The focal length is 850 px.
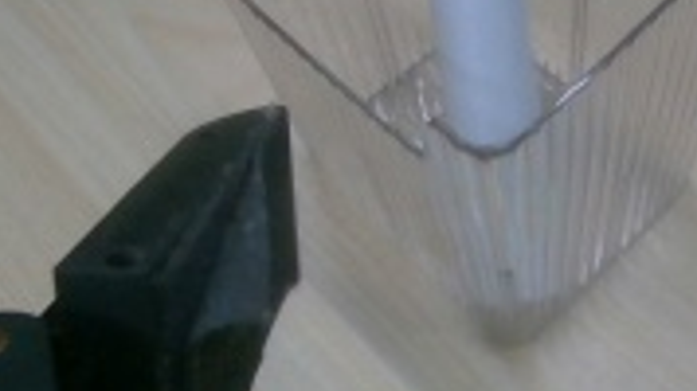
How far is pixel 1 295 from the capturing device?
28.1cm

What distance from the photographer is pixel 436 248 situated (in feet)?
0.72

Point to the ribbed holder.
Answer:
[648,1]

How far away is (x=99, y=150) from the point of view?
302mm

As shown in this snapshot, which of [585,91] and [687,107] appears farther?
[687,107]

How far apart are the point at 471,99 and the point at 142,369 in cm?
15.1

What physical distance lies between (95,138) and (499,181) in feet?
0.62

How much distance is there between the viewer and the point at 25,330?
7.1cm

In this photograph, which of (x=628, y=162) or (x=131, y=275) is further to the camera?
(x=628, y=162)

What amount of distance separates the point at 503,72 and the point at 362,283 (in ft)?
0.27

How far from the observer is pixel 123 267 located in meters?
0.07

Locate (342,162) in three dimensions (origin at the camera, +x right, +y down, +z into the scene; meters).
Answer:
(-0.001, -0.010, 0.243)

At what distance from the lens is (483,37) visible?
0.21m

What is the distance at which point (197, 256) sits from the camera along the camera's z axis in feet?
0.25

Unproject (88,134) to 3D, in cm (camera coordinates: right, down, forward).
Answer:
(-8.6, -2.2, 30.6)

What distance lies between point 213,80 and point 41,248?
76 mm

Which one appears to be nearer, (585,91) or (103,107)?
(585,91)

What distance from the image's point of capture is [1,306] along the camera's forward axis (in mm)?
277
